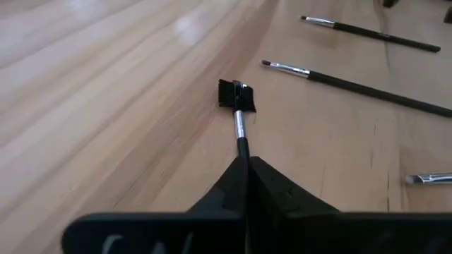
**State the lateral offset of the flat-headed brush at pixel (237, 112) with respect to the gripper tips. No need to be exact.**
left: 5 mm

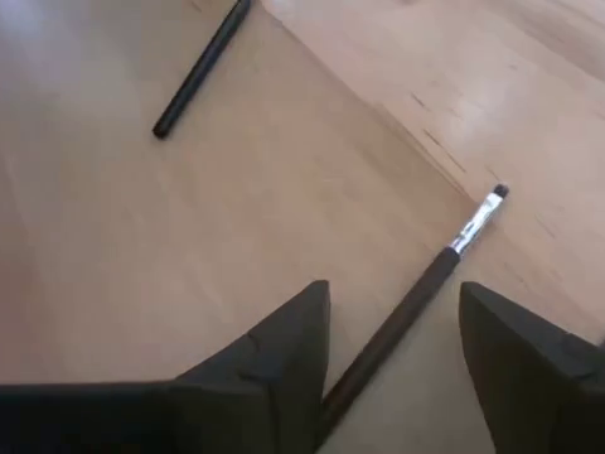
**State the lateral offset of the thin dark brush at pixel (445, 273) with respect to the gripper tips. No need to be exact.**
right: 15 mm

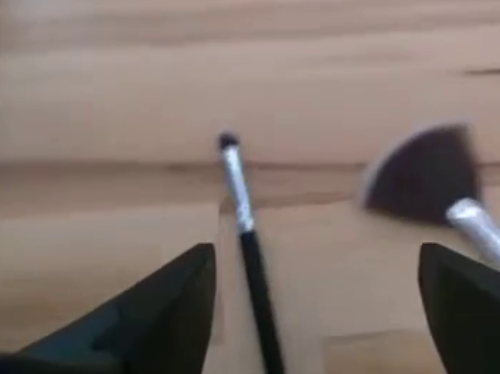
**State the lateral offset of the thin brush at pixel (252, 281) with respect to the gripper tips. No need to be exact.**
left: 18 mm

